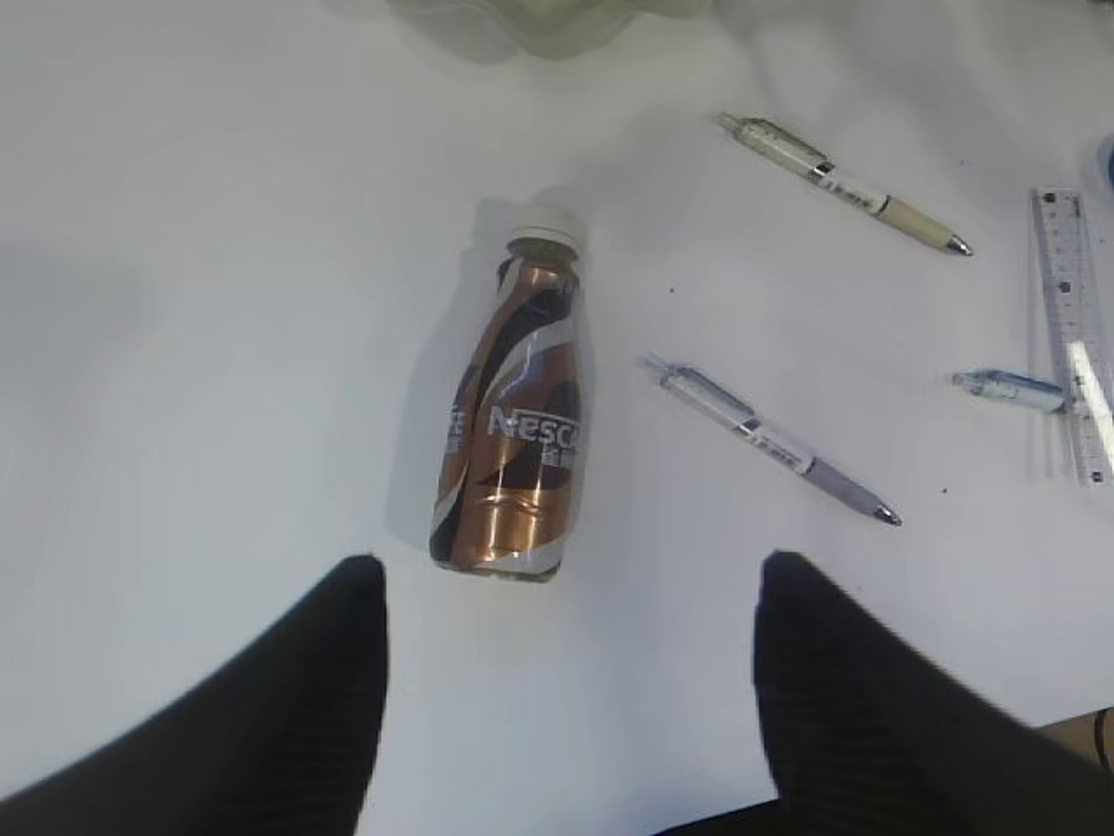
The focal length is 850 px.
> how long is the coffee bottle
0.163 m
> What's the minimum gripper opening that fits around the coffee bottle?
0.054 m
> Give me the depth of the coffee bottle.
0.350 m
